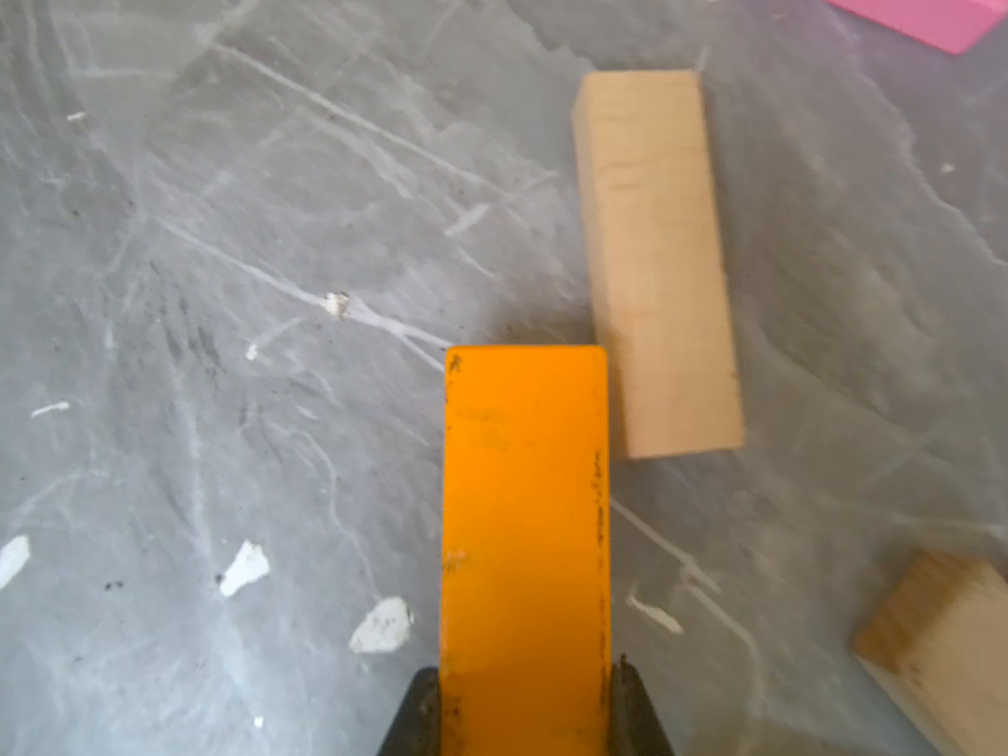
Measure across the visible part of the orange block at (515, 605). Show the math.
True size ≈ 2.6 cm
Edge pixels: (441, 605), (609, 607)
Size in pixels = √((609 - 441)² + (607 - 605)²) = 168 px
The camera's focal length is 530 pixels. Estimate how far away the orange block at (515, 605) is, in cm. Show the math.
Depth = focal length · true size / size in pixels = 530 · 2.6 / 168 = 8.2 cm
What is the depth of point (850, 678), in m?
0.118
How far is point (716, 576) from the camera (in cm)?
11.7
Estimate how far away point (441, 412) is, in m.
0.114
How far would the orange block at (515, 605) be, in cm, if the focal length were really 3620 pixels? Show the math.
Depth = focal length · true size / size in pixels = 3620 · 2.6 / 168 = 56.0 cm
